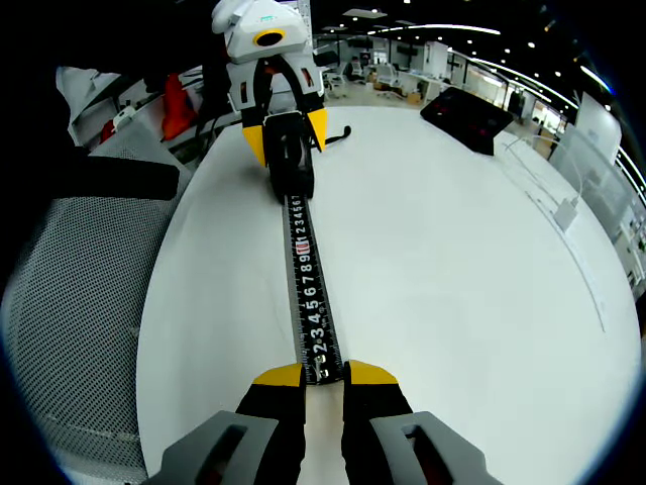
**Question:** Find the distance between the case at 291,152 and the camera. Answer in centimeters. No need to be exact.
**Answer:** About 19 cm.

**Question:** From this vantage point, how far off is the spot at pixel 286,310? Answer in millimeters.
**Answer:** Roughly 154 mm from the viewpoint.

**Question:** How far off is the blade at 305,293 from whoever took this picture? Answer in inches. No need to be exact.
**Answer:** The blade at 305,293 sits about 6 in away.

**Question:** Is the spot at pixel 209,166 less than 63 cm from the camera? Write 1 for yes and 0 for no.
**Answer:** 1

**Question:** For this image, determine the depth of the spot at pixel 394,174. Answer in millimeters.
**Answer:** It's about 255 mm away.

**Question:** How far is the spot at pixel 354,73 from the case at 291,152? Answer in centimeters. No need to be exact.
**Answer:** Approximately 499 cm.

